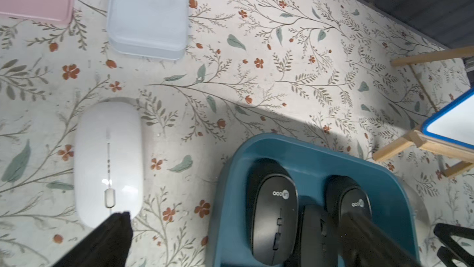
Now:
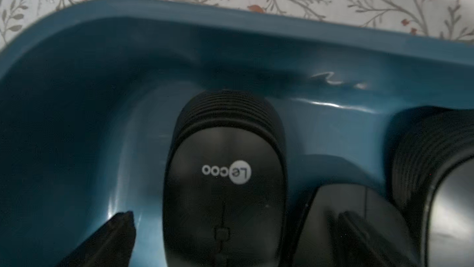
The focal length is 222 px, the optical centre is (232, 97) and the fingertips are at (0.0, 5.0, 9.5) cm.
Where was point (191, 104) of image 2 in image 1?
[257, 167]
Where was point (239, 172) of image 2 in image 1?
[285, 194]
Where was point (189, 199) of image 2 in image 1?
[267, 207]
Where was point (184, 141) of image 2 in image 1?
[265, 181]
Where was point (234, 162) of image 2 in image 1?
[283, 190]
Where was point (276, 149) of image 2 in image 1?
[293, 186]
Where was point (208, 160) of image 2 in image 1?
[274, 189]
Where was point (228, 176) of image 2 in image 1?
[282, 196]
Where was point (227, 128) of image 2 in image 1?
[279, 176]
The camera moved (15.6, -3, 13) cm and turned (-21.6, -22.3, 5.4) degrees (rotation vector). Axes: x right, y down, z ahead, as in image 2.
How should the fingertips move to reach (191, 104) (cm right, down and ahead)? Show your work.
Match in image 1: (257, 167)
Lens distortion: small
With the camera's turn undone = (257, 167) rotated by (21.6, 22.3, -5.4) degrees = (354, 76)
Disparity in x = 354 - 191 = 163 px
Pixels from centre = 354 - 232 = 122 px
Depth = (focal length × move right - pixels from centre × move ahead) / disparity = (222 × 15.6 - 122 × 13) / 163 = (3463.2 - 1586) / 163 = 1877.2 / 163 = 11.5 cm
Right of the camera = (x - centre x) × depth / focal length = (191 - 232) × 11.5 / 222 = -2.1 cm
Down from the camera = (y - centre y) × depth / focal length = (104 - 97) × 11.5 / 222 = 0.4 cm
Offset = (right, down, depth) - fingertips = (-2.1, 0.4, 11.5) - (0.0, 5.0, 9.5) = (-2.1, -4.6, 2.0) cm
Is that point where the fingertips would close? no
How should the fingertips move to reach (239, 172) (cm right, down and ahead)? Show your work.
Match in image 1: (285, 194)
Lens distortion: small
With the camera's turn undone = (285, 194) rotated by (21.6, 22.3, -5.4) degrees = (388, 103)
Disparity in x = 388 - 239 = 149 px
Pixels from centre = 388 - 232 = 156 px
Depth = (focal length × move right - pixels from centre × move ahead) / disparity = (222 × 15.6 - 156 × 13) / 149 = (3463.2 - 2028) / 149 = 1435.2 / 149 = 9.6 cm
Right of the camera ≈ 0.3 cm
Down from the camera ≈ 3.0 cm
Offset = (right, down, depth) - fingertips = (0.3, 3.0, 9.6) - (0.0, 5.0, 9.5) = (0.3, -2.0, 0.1) cm
Is that point where the fingertips would close? maybe
